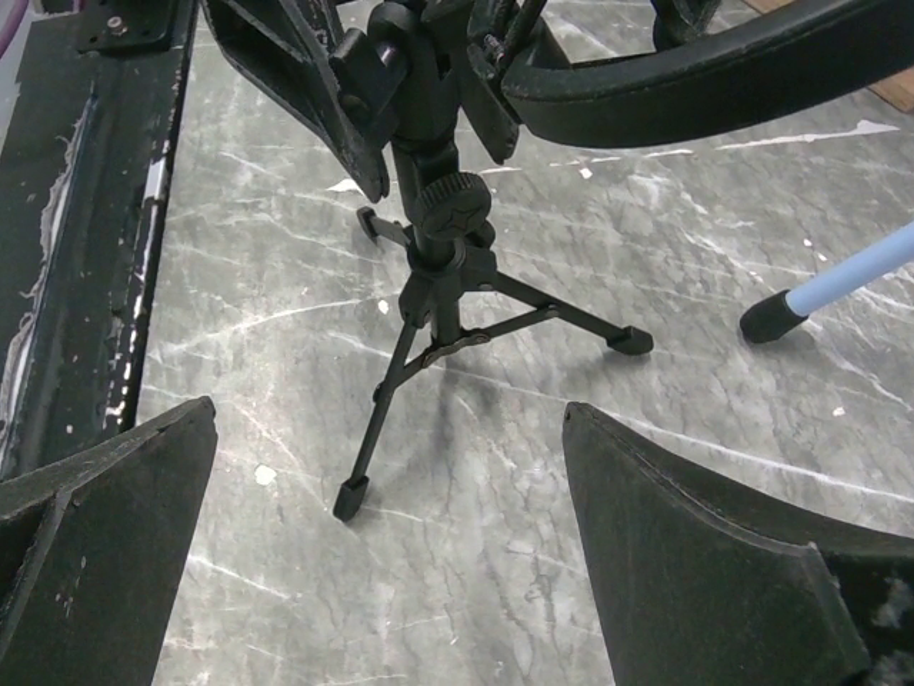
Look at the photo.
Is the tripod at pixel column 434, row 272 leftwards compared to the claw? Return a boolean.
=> false
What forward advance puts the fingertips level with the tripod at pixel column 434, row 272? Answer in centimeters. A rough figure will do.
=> Approx. 9 cm.
